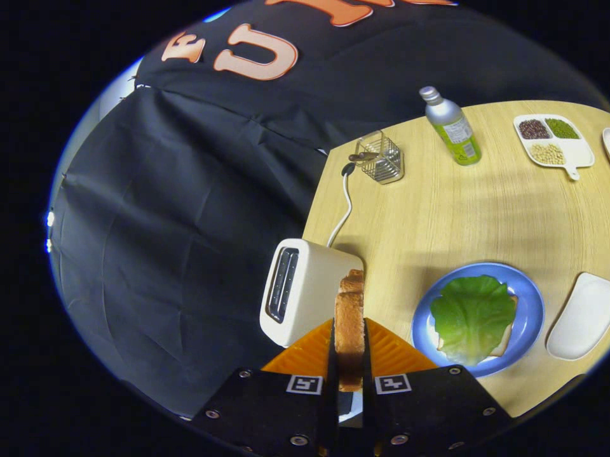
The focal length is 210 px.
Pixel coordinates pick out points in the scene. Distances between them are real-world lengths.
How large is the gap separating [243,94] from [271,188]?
54.5cm

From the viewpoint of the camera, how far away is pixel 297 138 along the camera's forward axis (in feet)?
3.074

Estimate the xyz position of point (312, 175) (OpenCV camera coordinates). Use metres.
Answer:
(0.030, -0.323, 1.080)

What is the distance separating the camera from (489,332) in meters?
0.156

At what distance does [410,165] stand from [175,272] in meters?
0.866

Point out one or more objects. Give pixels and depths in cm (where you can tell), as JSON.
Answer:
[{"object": "wire basket", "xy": [382, 158]}, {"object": "pale wood-grain table", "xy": [465, 209], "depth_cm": 27.9}, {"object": "leafy greens", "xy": [473, 316], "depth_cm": 18.5}, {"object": "white tray", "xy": [586, 315]}, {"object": "bottle", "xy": [451, 127], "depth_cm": 22.1}, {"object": "black cloth wall", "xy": [192, 209], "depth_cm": 76.3}]

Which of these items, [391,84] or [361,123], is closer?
[391,84]

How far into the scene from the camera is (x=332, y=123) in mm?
788

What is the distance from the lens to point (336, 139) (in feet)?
2.959

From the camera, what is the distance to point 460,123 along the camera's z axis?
0.686ft

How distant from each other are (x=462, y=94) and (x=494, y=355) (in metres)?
0.682

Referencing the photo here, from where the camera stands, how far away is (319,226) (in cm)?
63.5

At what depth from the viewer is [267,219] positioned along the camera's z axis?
3.051 feet

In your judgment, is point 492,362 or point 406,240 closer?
point 492,362

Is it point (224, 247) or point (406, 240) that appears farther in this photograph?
point (224, 247)

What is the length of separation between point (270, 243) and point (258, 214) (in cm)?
15.6

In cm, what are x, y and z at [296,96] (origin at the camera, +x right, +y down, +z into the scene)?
(-6.7, -56.6, 63.5)

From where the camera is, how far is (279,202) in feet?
3.242
